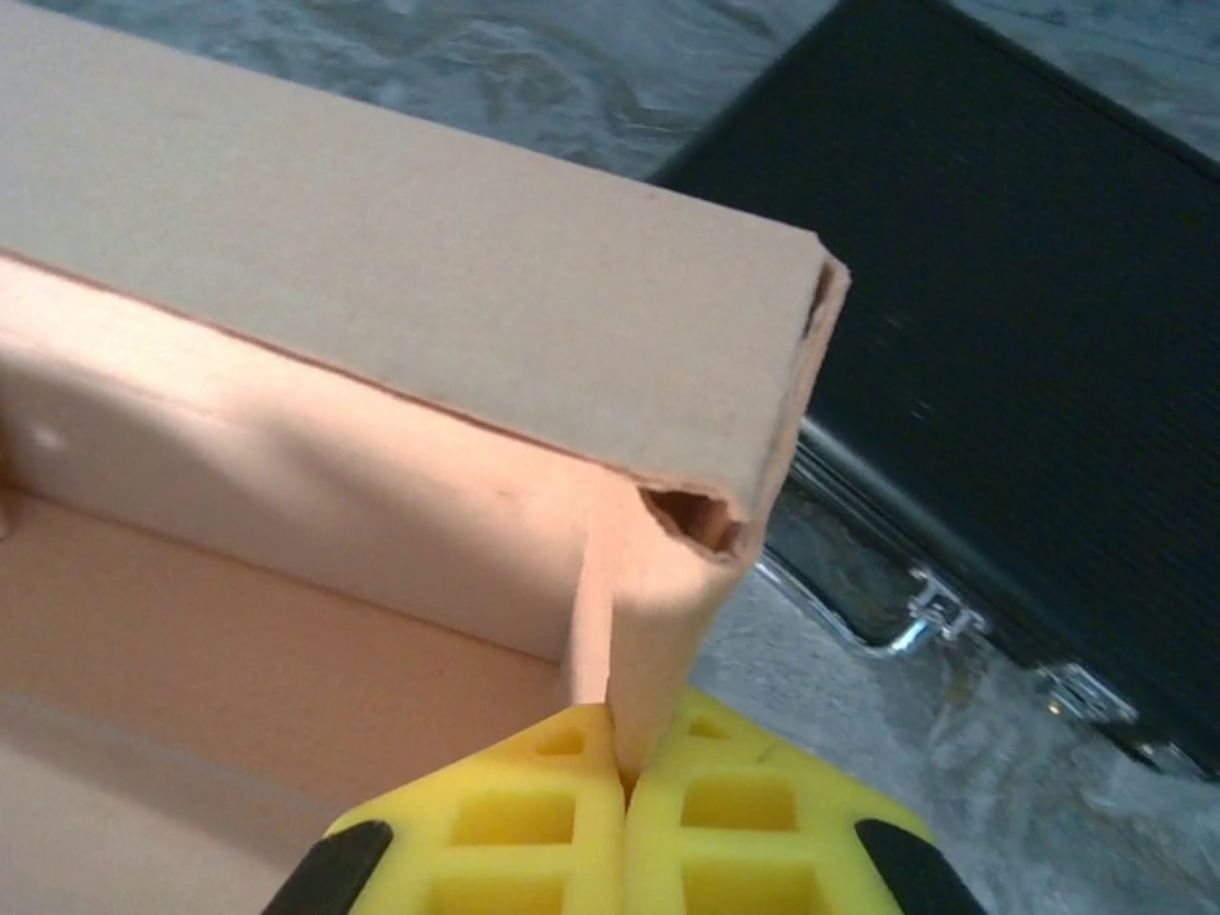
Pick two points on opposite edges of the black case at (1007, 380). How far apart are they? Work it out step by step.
True size ≈ 20.3 cm
Endpoints: (882, 543), (1186, 149)
Apparent size = √((1186 − 882)² + (543 − 149)²) = 498 px
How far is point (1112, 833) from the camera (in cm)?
27.7
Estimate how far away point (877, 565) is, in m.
0.31
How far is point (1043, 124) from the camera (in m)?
0.30
